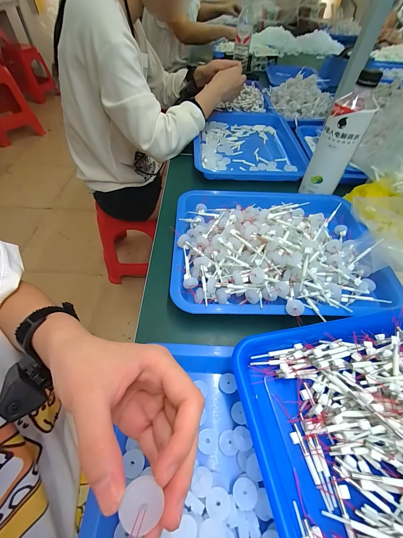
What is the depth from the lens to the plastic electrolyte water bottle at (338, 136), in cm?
42.9
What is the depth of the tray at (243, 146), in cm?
64.1
